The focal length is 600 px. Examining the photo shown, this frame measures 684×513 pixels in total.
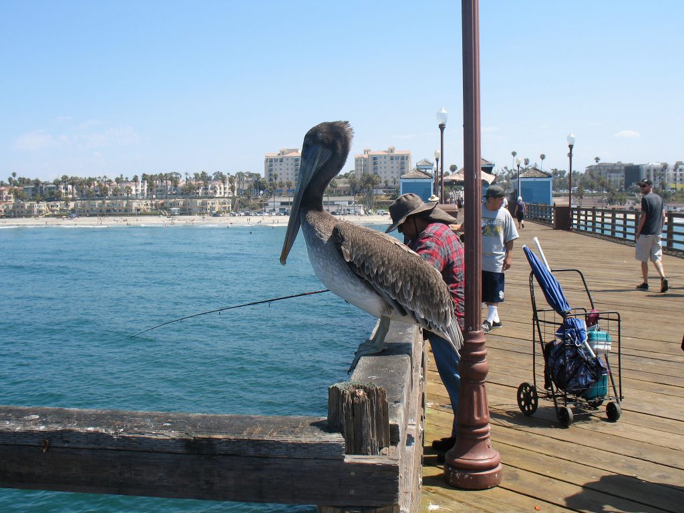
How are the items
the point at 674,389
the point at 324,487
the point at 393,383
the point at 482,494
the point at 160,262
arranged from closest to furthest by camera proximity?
1. the point at 324,487
2. the point at 393,383
3. the point at 482,494
4. the point at 674,389
5. the point at 160,262

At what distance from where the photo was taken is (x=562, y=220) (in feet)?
86.5

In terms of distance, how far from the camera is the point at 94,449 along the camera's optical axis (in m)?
2.03

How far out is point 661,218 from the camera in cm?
998

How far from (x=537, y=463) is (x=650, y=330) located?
436cm

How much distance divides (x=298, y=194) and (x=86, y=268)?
47707mm

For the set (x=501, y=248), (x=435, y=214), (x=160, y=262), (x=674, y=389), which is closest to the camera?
(x=435, y=214)

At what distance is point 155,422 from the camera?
2.04 m

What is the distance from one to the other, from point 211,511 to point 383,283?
6.38 m

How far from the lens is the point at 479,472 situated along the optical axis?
362 cm

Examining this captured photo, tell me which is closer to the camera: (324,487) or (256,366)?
(324,487)

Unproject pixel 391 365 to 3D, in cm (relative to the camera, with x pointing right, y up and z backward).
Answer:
(25, -55, -301)

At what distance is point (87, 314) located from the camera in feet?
84.4

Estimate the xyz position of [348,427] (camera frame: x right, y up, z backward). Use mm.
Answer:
(21, -558, -1954)

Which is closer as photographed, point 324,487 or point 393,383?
point 324,487

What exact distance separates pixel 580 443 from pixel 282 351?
13079 mm

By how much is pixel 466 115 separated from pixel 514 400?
9.49 ft

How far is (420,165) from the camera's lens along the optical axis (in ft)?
135

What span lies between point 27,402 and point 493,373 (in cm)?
1143

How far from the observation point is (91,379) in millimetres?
15242

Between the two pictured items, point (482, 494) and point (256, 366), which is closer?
point (482, 494)

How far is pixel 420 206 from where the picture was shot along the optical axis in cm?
428

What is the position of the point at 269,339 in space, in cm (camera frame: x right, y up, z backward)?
(-227, -261, -1875)
